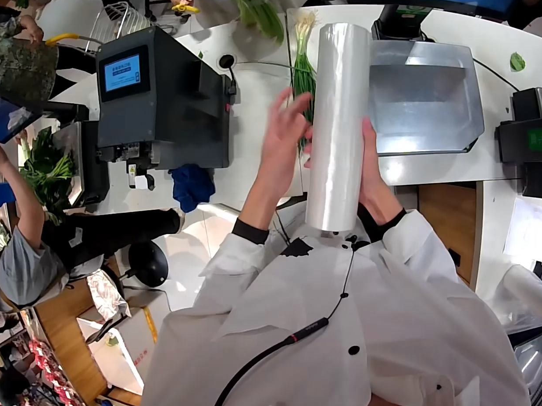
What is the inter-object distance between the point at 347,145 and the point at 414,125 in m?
0.33

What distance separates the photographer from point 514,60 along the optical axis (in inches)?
22.00

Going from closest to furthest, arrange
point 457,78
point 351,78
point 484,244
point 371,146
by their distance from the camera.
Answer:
point 351,78 → point 371,146 → point 457,78 → point 484,244

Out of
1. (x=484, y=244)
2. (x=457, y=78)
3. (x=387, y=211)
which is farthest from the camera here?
(x=484, y=244)

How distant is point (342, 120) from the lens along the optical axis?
354 mm

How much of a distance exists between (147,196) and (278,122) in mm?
646

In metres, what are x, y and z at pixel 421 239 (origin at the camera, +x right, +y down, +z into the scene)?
(0.248, 0.060, 0.393)

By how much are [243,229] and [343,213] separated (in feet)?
0.53

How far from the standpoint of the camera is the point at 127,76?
412mm

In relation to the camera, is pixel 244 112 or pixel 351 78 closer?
pixel 351 78

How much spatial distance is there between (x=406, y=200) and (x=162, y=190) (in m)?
1.37

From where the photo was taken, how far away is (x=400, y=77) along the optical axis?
1.803ft

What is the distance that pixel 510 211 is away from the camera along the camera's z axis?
2.147 feet

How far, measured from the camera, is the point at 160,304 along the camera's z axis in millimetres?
1690

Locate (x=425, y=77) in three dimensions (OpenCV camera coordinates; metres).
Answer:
(0.374, -0.315, 0.534)

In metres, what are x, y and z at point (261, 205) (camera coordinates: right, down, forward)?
(-0.014, 0.004, 0.421)

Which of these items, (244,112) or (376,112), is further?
(244,112)

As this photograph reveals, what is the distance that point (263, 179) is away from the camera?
1.334 ft

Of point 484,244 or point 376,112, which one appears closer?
point 376,112

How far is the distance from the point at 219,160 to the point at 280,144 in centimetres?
39.7

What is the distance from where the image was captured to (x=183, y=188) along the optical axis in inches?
30.91

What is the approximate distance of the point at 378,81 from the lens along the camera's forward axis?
56.1cm

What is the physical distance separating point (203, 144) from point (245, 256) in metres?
0.41
